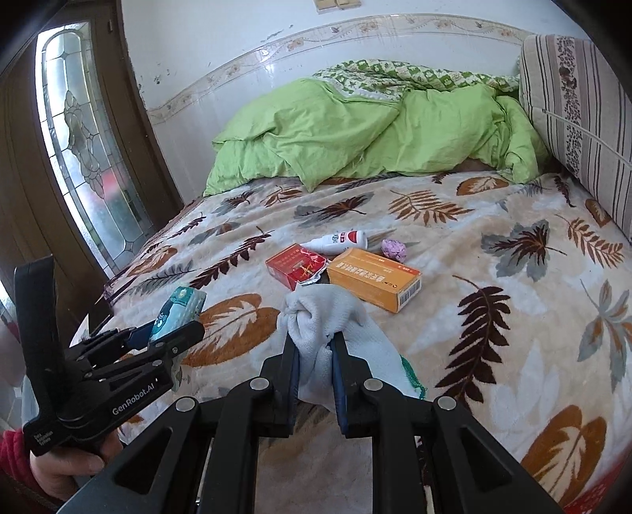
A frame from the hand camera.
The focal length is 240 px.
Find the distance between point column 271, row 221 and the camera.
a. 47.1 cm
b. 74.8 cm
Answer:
a
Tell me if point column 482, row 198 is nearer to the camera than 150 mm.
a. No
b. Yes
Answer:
a
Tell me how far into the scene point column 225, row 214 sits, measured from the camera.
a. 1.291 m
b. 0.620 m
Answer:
b
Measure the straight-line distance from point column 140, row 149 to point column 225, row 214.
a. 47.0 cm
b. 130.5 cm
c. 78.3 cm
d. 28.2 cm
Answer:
c
